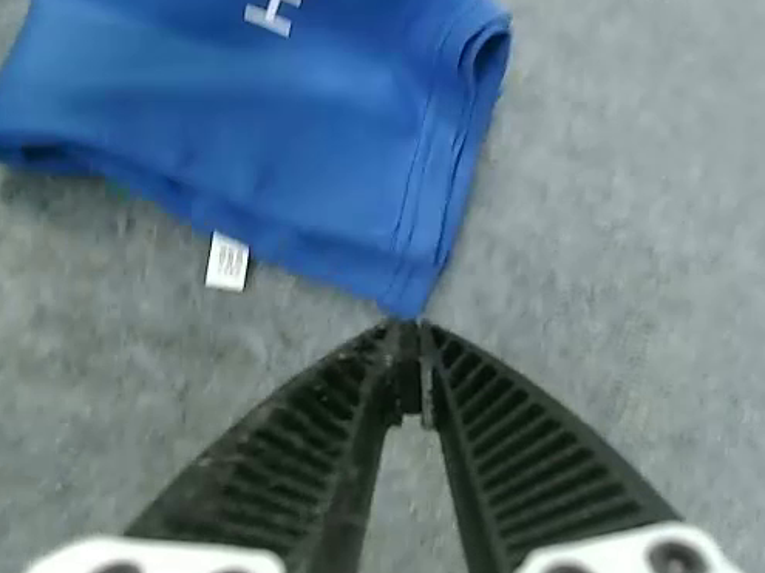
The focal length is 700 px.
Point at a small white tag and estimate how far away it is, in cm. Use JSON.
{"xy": [231, 257], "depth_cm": 27.3}
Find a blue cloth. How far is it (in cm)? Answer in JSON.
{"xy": [309, 127], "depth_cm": 29.4}
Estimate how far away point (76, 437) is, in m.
0.236
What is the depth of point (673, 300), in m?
0.347
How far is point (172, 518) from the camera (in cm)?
8.3
